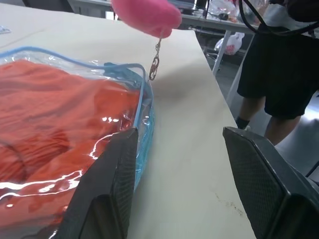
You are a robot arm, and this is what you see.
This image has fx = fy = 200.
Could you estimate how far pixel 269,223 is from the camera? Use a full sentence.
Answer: Pixel 269,223 has a depth from the camera of 63 mm.
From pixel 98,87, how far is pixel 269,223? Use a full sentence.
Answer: distance from pixel 98,87 to pixel 269,223 is roughly 209 mm
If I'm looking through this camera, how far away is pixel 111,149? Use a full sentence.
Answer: Judging by eye, pixel 111,149 is 74 mm from the camera.
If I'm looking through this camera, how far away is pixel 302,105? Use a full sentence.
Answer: The depth of pixel 302,105 is 883 mm.
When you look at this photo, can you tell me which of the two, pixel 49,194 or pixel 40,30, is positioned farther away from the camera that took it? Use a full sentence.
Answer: From the camera's viewpoint, the farther of pixel 49,194 and pixel 40,30 is pixel 40,30.
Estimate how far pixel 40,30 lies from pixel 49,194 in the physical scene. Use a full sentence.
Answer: Pixel 49,194 and pixel 40,30 sit about 489 mm from each other.
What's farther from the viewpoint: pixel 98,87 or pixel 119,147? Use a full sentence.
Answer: Comparing pixel 98,87 with pixel 119,147, the object at greater depth is pixel 98,87.
